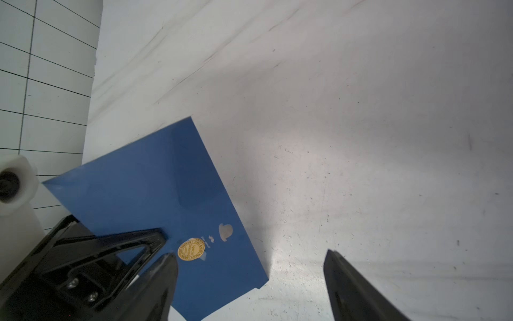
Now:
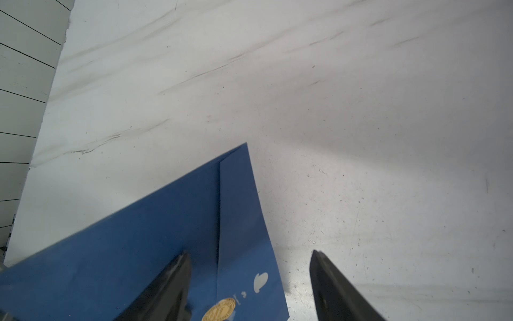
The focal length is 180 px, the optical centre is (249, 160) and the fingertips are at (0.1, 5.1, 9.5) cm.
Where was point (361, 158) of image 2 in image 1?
[324, 132]
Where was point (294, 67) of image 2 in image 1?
[257, 54]
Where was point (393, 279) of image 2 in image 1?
[365, 255]
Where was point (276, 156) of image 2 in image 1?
[247, 142]
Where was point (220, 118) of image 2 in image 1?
[199, 115]
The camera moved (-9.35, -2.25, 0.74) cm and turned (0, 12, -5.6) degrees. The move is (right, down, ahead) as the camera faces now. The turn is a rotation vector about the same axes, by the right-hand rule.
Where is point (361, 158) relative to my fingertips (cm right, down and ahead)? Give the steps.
In image 1: (324, 132)
Lens distortion: small
Without the rotation = (324, 132) rotated by (0, -12, 5.6) degrees = (285, 139)
Shift in x = 285 - 361 = -76 px
Pixels from centre = 285 - 249 = 36 px
Depth = (focal length · move right - pixels from centre · move ahead) / shift = (180 · (-9.35) - 36 · 0.74) / (-76) = (-1683 - 26.64) / (-76) = -1709.64 / (-76) = 22.5 cm
Right of the camera = (x - centre x) · depth / focal length = (361 - 249) · 22.5 / 180 = 14.0 cm
Down from the camera = (y - centre y) · depth / focal length = (158 - 160) · 22.5 / 180 = -0.2 cm
Offset = (right, down, depth) - fingertips = (14.0, -0.2, 22.5) - (0.1, 5.1, 9.5) = (13.9, -5.3, 13.0) cm
Between the fingers? no
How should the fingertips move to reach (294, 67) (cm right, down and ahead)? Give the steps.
In image 1: (257, 54)
Lens distortion: small
Without the rotation = (257, 54) rotated by (0, -12, 5.6) degrees = (230, 53)
Shift in x = 230 - 294 = -64 px
Pixels from centre = 230 - 249 = -19 px
Depth = (focal length · move right - pixels from centre · move ahead) / shift = (180 · (-9.35) - (-19) · 0.74) / (-64) = (-1683 - (-14.06)) / (-64) = -1668.94 / (-64) = 26.1 cm
Right of the camera ≈ 6.5 cm
Down from the camera ≈ -12.7 cm
Offset = (right, down, depth) - fingertips = (6.5, -12.7, 26.1) - (0.1, 5.1, 9.5) = (6.4, -17.8, 16.6) cm
Between the fingers? no
